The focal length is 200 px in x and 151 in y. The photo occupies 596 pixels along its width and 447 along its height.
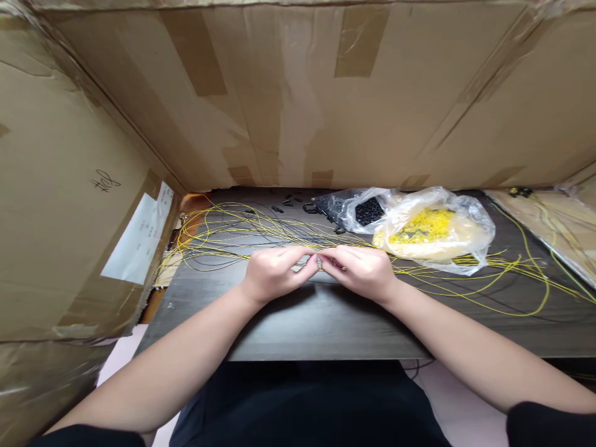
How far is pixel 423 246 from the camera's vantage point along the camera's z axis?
1.252 ft

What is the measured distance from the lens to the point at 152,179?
0.414 metres

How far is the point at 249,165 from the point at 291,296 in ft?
1.350

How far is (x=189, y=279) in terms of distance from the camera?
0.365 meters

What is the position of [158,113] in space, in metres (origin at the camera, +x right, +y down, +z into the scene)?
(-0.253, -0.265, 0.354)

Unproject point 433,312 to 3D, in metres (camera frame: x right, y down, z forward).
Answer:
(0.173, 0.151, 0.252)

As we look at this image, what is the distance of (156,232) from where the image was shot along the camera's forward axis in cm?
39.8

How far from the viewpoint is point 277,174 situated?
1.719 feet

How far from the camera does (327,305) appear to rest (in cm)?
32.7

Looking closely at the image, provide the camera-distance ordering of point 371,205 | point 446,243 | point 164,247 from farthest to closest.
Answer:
point 371,205 → point 164,247 → point 446,243

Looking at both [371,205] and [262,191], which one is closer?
[371,205]

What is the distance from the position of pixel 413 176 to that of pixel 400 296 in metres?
0.413

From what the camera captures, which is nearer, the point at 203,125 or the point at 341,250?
the point at 341,250

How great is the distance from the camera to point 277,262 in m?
0.253

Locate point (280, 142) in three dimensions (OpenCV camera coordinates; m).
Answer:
(-0.038, -0.234, 0.425)

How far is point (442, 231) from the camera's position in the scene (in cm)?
43.7

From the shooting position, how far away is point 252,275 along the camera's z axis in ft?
0.912

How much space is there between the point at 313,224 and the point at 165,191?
1.188 ft

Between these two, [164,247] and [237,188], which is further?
[237,188]

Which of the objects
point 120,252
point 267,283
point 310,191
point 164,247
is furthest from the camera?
point 310,191

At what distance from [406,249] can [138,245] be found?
0.497 metres

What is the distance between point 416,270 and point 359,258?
0.597 ft

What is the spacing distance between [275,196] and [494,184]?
23.98 inches
